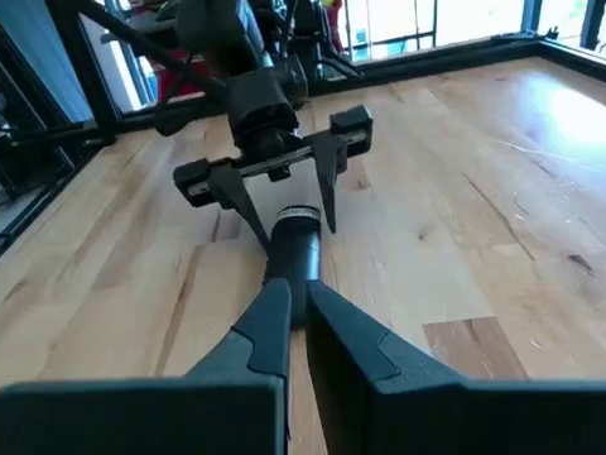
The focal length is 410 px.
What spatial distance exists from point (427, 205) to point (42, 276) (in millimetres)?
369

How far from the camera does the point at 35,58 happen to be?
8.076ft

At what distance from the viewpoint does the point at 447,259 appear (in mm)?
312

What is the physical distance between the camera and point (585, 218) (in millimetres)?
328

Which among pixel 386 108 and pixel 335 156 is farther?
pixel 386 108

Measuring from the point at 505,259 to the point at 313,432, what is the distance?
0.184 meters

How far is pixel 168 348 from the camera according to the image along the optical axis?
27.7 cm

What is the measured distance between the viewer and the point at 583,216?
32.9cm

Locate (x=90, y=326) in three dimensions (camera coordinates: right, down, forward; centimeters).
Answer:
(-16.7, 7.8, 30.6)

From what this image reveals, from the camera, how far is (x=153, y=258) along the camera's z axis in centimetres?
37.1

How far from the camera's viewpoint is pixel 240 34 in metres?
0.328

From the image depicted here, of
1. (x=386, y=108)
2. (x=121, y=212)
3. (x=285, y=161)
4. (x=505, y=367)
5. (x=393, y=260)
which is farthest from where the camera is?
(x=386, y=108)

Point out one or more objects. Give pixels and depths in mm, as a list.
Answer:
- remote (294, 247): 323 mm

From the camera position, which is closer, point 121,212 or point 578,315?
point 578,315

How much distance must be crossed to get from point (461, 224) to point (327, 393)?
29.4 centimetres

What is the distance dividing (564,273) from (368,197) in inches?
6.78

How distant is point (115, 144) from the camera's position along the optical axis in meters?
0.667

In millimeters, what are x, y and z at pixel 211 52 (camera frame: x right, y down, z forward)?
(-77, -146, 336)
